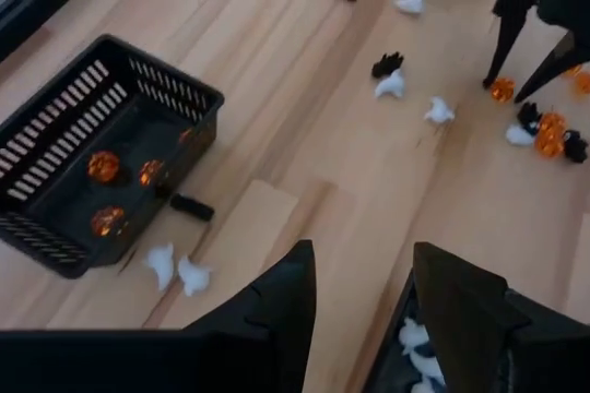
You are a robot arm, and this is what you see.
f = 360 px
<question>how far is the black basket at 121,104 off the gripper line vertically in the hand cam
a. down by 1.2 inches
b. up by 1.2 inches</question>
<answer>b</answer>
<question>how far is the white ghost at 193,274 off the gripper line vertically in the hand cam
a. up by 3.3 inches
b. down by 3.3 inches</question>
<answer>b</answer>
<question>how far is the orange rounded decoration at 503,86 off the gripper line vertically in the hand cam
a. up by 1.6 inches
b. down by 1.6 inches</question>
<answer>a</answer>
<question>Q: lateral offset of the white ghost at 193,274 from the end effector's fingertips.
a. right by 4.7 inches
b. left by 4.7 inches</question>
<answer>b</answer>
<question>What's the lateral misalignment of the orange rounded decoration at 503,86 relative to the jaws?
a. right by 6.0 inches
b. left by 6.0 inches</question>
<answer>a</answer>
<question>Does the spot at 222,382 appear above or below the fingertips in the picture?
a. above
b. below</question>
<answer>b</answer>
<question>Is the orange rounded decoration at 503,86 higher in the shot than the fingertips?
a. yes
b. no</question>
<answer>a</answer>
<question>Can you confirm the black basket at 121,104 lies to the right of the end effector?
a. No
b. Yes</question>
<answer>a</answer>
